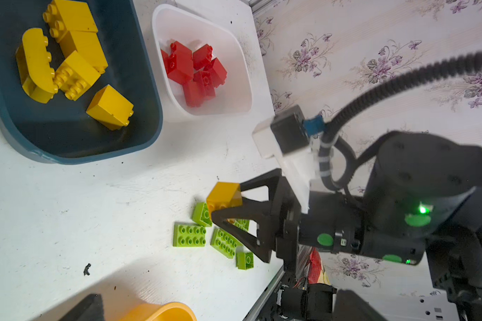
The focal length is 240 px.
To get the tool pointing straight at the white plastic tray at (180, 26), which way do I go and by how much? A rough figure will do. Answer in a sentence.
That's 3 inches to the left and 4 inches up.
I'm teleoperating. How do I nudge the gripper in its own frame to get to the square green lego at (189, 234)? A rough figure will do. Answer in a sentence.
The fingertips will meet the square green lego at (189, 234) after a gripper-frame move of 2 inches to the left, 7 inches down and 9 inches forward.
